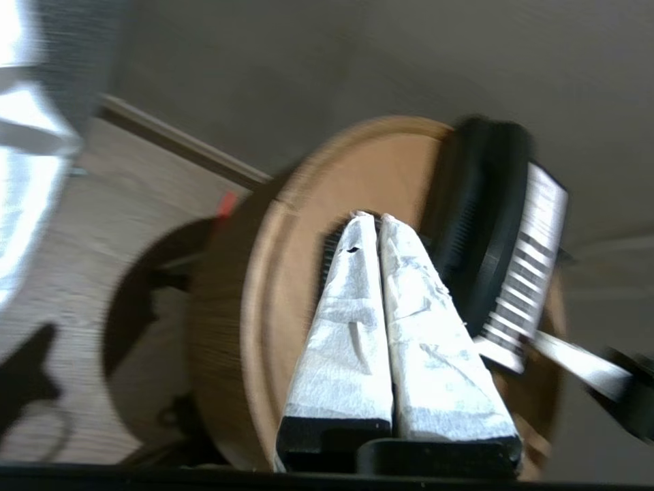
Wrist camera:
Input: Please give distance of the spot at (x=208, y=104) from the handset near (x=484, y=205).
A: 50 cm
B: 84 cm
Output: A
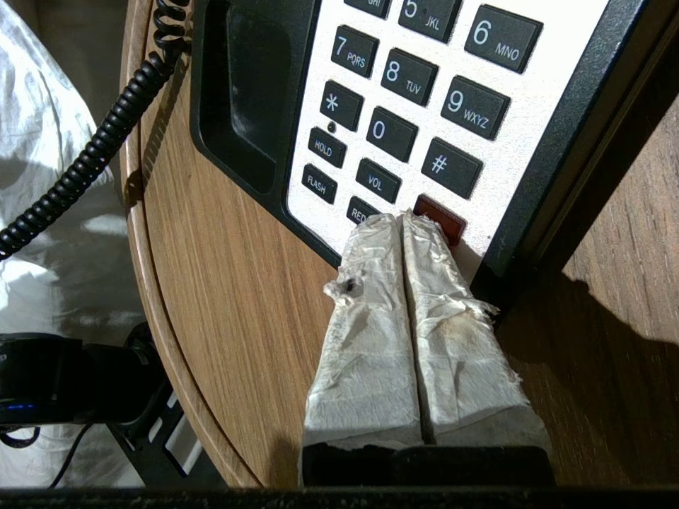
Input: Please give distance of the cream keypad near (x=414, y=99) from the spot at (x=204, y=411).
A: 24 cm
B: 17 cm
Output: A
